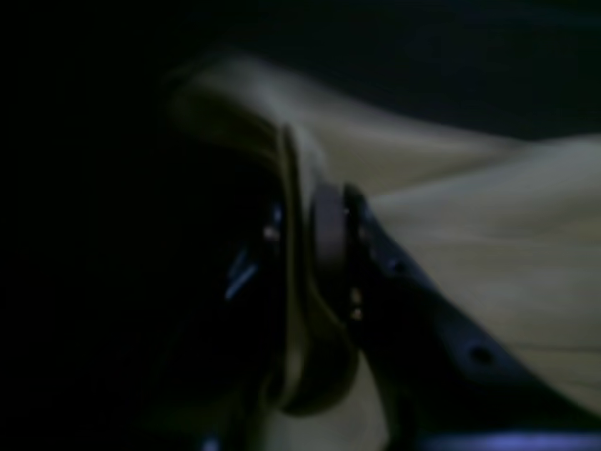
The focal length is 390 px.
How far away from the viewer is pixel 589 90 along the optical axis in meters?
0.20

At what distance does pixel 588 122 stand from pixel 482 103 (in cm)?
5.6

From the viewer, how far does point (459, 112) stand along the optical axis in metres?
0.19

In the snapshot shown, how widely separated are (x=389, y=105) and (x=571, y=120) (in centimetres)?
9.5

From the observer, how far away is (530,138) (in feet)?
0.62

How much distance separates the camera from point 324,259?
0.10 meters

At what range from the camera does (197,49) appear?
0.622 ft

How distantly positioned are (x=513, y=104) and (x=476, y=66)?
0.090ft

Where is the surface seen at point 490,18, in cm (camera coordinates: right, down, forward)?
(10.2, -11.1, 20.5)

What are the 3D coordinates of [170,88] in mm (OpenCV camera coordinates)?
(-61, -64, 184)

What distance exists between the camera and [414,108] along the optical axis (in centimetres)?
19.1

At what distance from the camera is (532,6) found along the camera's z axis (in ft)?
0.68

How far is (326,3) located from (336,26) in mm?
14

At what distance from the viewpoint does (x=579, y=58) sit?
200 mm

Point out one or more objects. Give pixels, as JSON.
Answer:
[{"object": "T-shirt", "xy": [561, 252]}]
